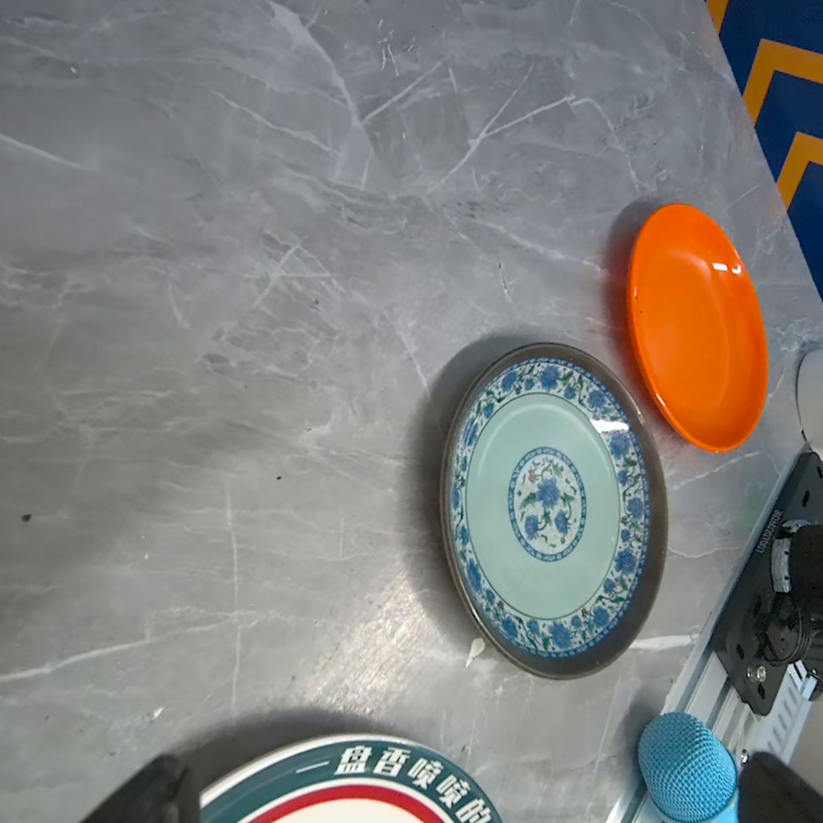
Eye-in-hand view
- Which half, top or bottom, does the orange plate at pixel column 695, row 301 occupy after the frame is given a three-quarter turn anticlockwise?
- bottom
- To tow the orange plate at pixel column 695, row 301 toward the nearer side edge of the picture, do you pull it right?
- yes
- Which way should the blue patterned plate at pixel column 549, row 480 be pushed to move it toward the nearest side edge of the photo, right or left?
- right
